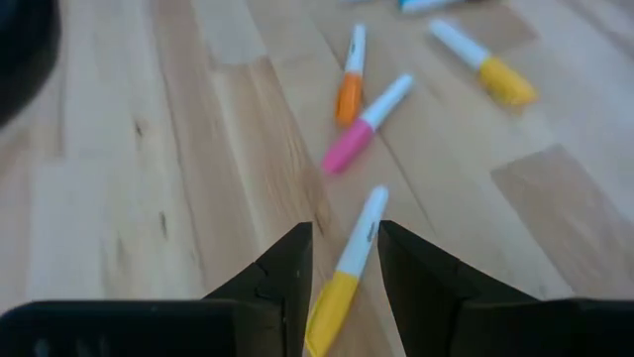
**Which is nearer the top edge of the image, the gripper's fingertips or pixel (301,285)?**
the gripper's fingertips

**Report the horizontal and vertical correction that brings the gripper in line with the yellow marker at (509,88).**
right by 10.6 cm and up by 4.2 cm

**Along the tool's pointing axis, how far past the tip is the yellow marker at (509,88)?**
10.5 cm

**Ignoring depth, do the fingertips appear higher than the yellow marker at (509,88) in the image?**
no

